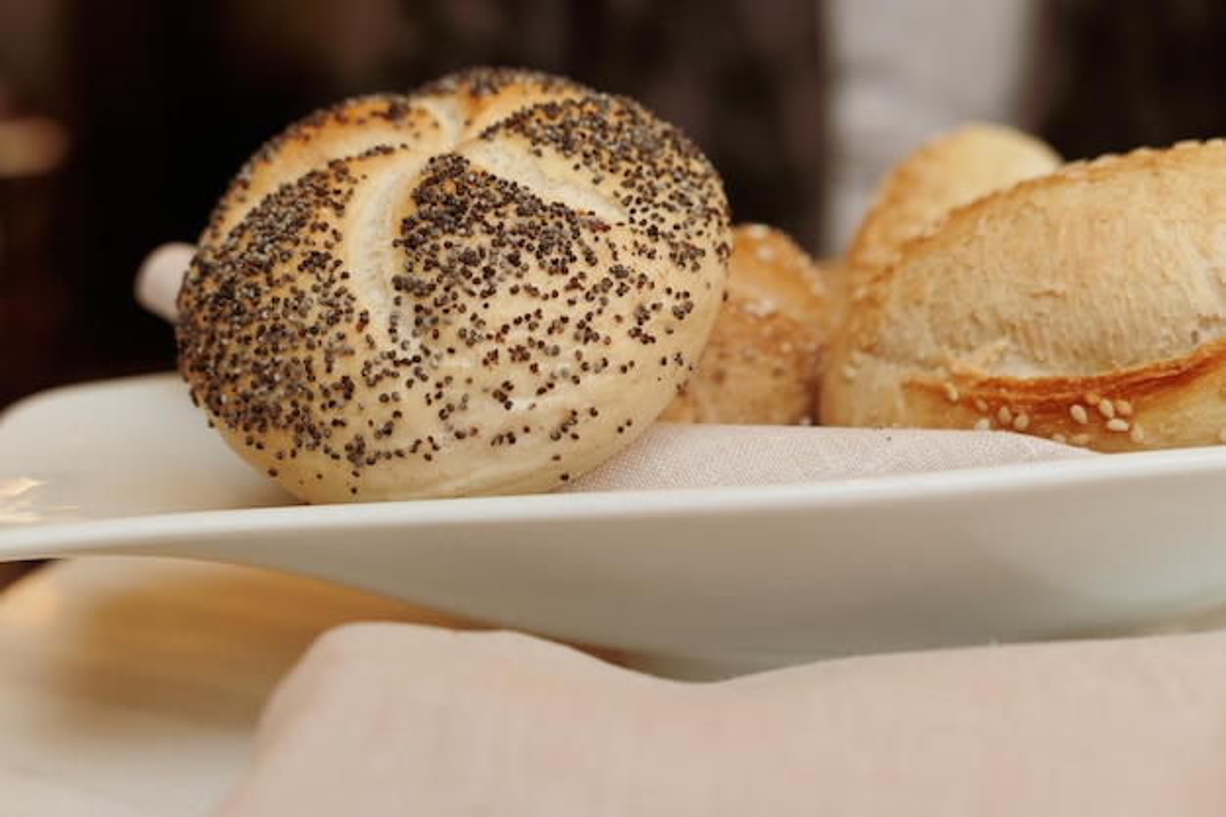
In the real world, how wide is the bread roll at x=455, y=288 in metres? 0.093 m
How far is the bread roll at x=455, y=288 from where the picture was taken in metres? 0.316 m
